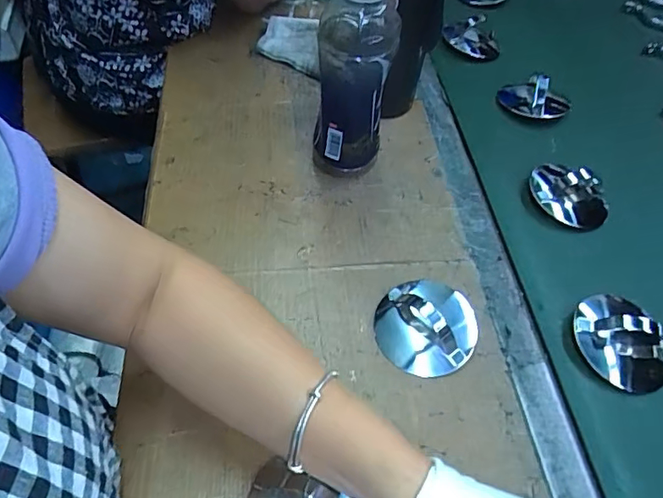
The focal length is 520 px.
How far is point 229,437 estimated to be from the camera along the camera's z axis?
39.6 centimetres

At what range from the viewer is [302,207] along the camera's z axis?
0.53m

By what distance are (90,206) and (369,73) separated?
264 millimetres

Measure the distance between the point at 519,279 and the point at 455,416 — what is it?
5.95 inches

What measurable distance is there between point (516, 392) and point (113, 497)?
1.039 ft

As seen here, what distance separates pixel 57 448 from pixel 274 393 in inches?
5.43

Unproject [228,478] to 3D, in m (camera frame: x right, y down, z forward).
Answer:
(-0.075, 0.165, 0.382)

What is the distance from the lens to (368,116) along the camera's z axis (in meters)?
0.50

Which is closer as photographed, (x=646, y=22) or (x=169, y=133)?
(x=169, y=133)

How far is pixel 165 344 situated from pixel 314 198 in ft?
0.85

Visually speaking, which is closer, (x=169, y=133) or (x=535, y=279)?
(x=535, y=279)

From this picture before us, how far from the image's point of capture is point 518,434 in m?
0.41

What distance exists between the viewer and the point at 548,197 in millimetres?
545

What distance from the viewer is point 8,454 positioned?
0.18m

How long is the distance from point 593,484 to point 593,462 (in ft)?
0.05

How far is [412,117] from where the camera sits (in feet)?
2.04

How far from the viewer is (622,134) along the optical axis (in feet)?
2.06

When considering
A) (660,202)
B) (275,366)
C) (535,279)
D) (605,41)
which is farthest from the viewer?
(605,41)

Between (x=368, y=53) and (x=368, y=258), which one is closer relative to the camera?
(x=368, y=53)

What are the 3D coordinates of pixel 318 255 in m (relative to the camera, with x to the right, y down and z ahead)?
(-0.013, 0.006, 0.502)

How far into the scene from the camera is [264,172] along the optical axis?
55.5cm

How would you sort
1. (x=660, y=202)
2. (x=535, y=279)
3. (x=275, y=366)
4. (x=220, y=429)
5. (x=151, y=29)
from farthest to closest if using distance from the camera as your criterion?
(x=151, y=29) > (x=660, y=202) > (x=535, y=279) > (x=220, y=429) > (x=275, y=366)

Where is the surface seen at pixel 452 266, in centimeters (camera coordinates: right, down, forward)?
(11.4, 1.6, 50.4)
